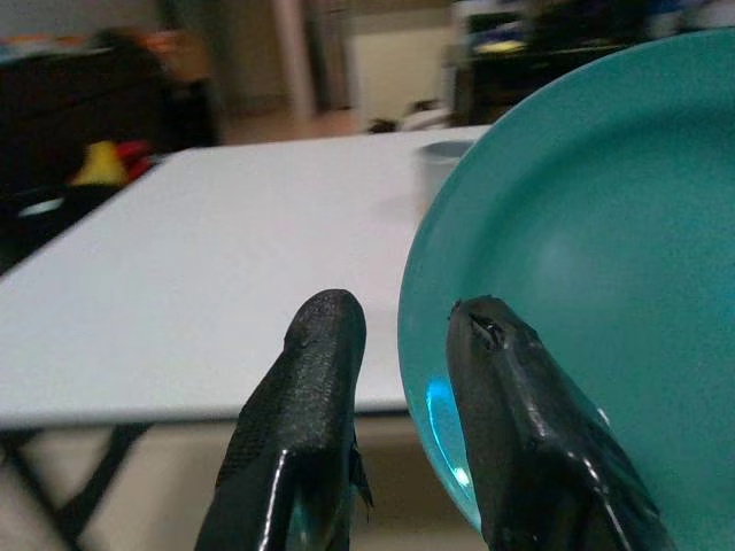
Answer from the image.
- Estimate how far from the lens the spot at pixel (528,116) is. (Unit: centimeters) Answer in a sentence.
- Along the camera's viewing axis, the spot at pixel (528,116) is 14.8 cm out.
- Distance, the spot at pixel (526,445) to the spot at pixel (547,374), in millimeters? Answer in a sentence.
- Measured point to point, the spot at pixel (526,445) and the spot at pixel (547,374) are 13 mm apart.
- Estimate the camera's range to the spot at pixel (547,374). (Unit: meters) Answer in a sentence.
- The z-distance from the camera to the spot at pixel (547,374) is 0.069 m.
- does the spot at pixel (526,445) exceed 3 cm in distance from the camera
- yes
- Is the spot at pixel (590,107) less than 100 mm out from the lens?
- no
